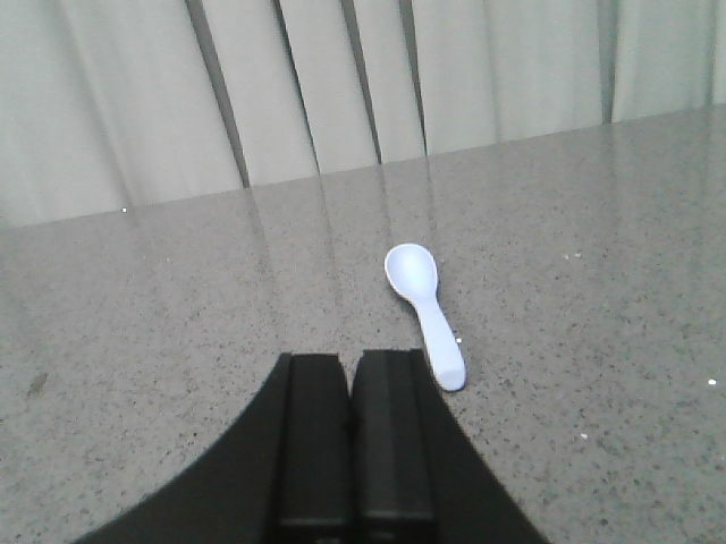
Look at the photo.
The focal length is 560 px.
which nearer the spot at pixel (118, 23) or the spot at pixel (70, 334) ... the spot at pixel (70, 334)
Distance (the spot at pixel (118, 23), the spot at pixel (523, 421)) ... 651 mm
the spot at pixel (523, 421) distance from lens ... 271 mm
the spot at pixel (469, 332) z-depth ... 348 mm
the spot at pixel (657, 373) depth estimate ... 285 mm
